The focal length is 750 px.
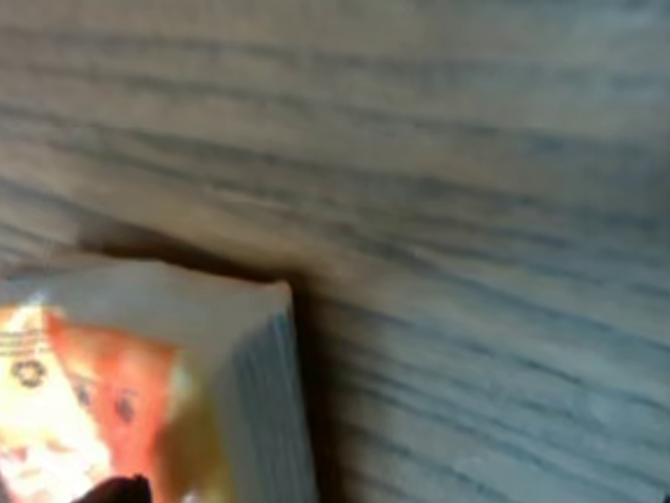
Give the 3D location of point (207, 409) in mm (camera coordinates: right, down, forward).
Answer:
(-17, 22, 105)

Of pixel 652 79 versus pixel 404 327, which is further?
pixel 404 327

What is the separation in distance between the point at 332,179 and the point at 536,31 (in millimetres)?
36

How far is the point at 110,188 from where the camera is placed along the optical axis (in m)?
0.133

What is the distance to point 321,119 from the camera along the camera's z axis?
4.20 inches

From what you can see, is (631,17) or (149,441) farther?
(149,441)

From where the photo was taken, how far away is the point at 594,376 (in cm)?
10.1

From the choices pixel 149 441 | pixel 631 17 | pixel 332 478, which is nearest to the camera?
pixel 631 17

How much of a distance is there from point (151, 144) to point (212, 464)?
2.02 inches

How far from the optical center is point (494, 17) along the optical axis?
0.292 ft

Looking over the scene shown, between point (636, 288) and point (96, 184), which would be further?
point (96, 184)

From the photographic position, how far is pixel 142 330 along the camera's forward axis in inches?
4.28

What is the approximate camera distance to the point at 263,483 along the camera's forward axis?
0.117 m

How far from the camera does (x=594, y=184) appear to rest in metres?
0.091

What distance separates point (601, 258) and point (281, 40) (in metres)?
0.052

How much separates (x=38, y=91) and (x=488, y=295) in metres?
0.084

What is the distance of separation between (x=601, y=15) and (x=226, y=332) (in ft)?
0.213

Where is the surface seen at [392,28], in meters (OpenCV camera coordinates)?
(0.008, -0.029, 0.096)

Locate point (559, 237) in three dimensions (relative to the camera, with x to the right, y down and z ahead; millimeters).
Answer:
(29, -2, 96)

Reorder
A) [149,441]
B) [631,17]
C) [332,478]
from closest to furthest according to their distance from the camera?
[631,17] < [149,441] < [332,478]

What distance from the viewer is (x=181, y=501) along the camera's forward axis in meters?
0.109

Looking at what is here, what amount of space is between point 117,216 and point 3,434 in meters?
0.040

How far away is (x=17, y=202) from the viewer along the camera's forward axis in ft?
0.479
